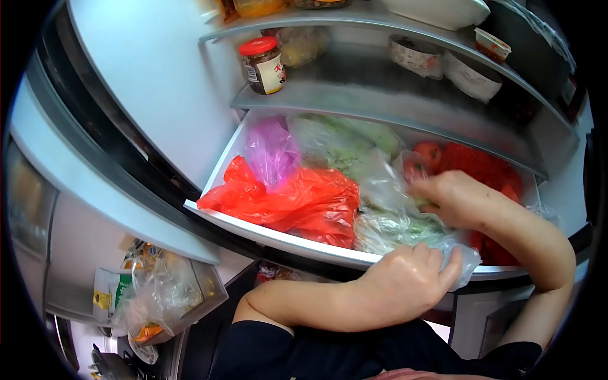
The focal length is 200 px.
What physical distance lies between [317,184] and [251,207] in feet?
0.292

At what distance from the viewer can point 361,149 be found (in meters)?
0.313

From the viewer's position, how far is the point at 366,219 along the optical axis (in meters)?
0.242

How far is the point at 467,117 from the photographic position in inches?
9.98

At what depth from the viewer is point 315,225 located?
238 mm

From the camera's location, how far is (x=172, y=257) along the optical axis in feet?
0.858

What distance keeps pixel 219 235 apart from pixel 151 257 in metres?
0.169

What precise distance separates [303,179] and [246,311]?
222 millimetres

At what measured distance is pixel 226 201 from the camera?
0.763 feet

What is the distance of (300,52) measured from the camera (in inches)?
13.46

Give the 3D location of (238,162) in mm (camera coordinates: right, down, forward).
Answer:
(-91, -22, 268)

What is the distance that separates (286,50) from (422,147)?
345 millimetres

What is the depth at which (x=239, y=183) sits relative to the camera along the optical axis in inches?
10.05

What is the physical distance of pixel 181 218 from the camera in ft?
0.907

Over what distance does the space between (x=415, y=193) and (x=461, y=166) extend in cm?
17.0

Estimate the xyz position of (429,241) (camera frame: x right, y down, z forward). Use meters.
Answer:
(0.169, 0.084, 0.208)

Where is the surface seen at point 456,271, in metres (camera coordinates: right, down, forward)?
(0.150, 0.090, 0.128)

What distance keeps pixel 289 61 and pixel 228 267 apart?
1.893 ft
